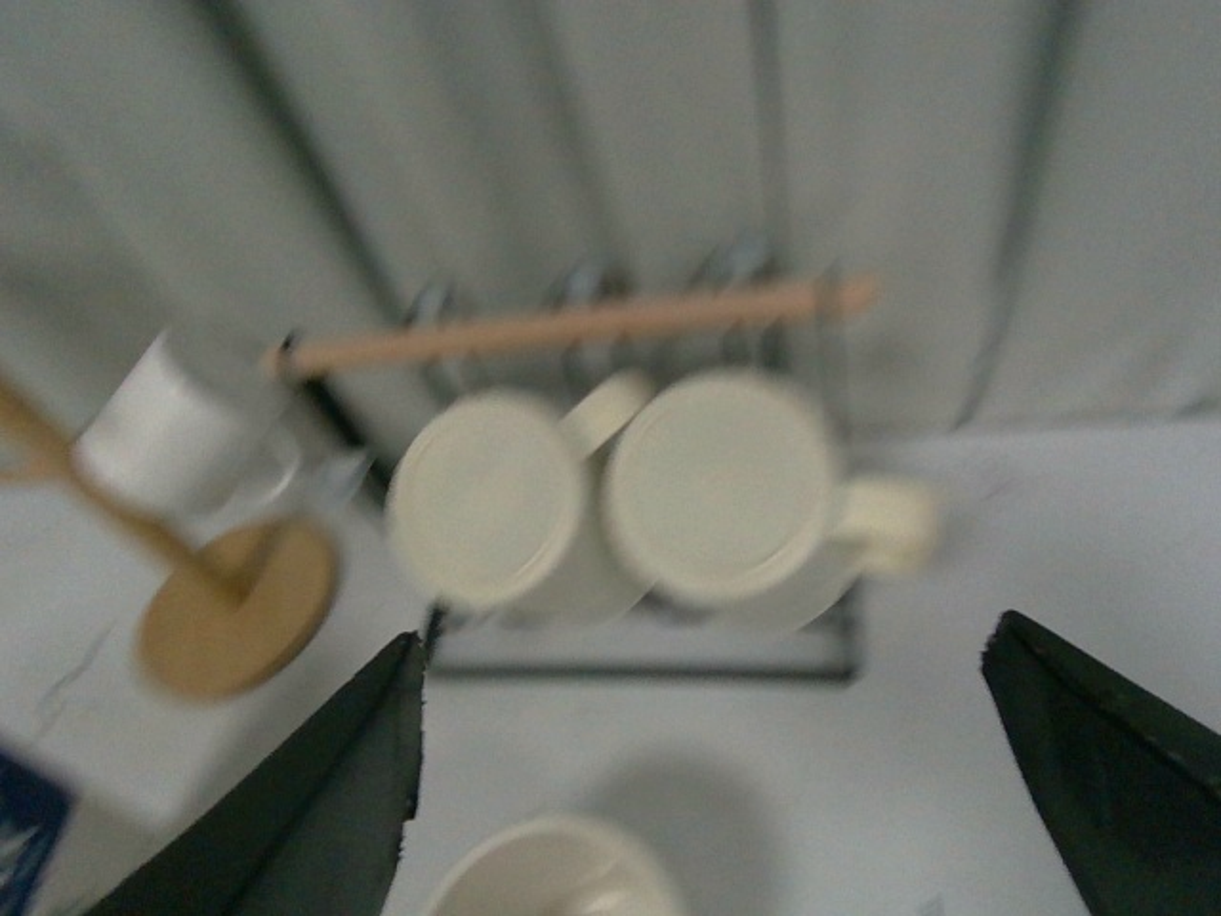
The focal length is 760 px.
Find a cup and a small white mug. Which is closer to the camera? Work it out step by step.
Cup: at (493, 523), depth ~ 24.6 cm
Small white mug: at (172, 447), depth ~ 30.9 cm
Compare the depths: 24.6 < 30.9
Closer: cup
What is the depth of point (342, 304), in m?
0.351
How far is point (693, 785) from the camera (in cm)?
31.8
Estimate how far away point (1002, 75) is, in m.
0.256
